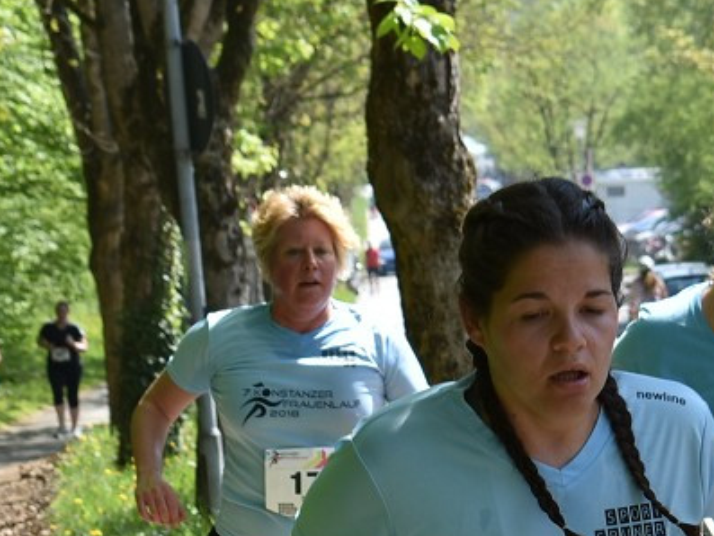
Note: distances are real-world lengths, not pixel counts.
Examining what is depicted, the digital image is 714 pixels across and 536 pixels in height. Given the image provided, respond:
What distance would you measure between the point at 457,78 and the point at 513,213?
19.4ft

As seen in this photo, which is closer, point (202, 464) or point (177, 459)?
point (202, 464)

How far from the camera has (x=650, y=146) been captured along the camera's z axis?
73.4 m

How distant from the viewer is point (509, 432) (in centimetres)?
327

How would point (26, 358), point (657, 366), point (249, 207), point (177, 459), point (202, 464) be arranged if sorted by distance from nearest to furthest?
point (657, 366) → point (202, 464) → point (177, 459) → point (249, 207) → point (26, 358)

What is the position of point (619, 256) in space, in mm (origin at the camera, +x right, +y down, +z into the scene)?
(403, -19, 3345)

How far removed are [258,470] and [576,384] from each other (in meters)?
3.10

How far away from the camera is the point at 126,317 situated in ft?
62.8

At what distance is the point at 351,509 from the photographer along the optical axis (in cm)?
327

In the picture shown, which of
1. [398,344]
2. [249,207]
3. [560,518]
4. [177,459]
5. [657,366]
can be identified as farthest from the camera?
[249,207]

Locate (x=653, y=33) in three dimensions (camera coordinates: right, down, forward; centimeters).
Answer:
(585, -464, 4301)

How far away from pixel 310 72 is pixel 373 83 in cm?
2811

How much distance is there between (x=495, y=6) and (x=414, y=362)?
30498mm

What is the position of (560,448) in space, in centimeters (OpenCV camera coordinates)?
(31, 27, 330)

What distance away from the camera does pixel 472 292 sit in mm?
3334

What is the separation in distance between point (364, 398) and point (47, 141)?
72.0ft

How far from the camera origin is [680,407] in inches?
136

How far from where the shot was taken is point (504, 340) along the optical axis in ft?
10.7

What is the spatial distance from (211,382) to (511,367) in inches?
133

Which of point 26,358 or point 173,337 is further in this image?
point 26,358

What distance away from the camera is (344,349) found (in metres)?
6.47

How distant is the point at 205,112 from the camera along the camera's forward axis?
13881 mm

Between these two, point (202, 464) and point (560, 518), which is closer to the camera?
point (560, 518)
